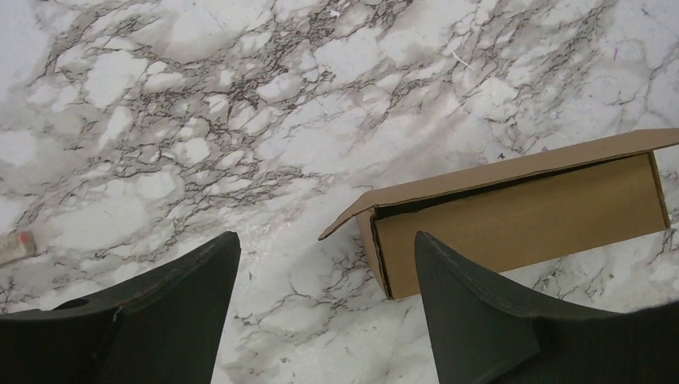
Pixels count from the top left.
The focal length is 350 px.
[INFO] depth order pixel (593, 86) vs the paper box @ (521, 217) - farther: pixel (593, 86)
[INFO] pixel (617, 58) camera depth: 31 cm
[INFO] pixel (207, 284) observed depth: 11 cm
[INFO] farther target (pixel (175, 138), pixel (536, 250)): pixel (175, 138)
